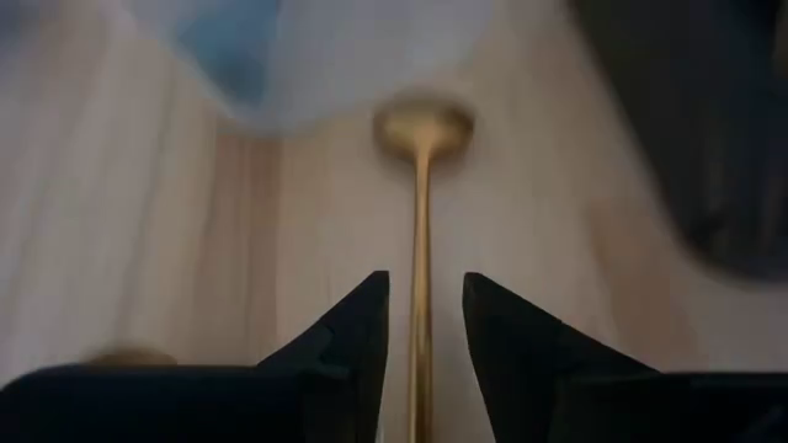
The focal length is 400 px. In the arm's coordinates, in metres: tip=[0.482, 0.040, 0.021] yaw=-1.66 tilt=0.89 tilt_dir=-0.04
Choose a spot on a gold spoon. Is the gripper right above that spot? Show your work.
Gold spoon: at (424, 209)
Spot straight below the gripper: (432, 324)
Error right in the image ≈ -0.002 m
Error up in the image ≈ 0.042 m
Image right, in the arm's axes = (cos(yaw), sin(yaw)) = (cos(-1.66), sin(-1.66)) = (-0.089, -0.996)
Image up, in the arm's axes = (-sin(yaw), cos(yaw)) = (0.996, -0.089)
Move = error right × image right + error up × image up = -0.002 × (-0.089, -0.996) + 0.042 × (0.996, -0.089) = (0.042, -0.002) m
New position = tip + move = (0.482, 0.040) + (0.042, -0.002) = (0.524, 0.038) m
Distance to move = √(0.042² + (-0.002)²) = 0.042 m
Lined up (within 0.02 m)? 0.042 ≥ 0.02, so no
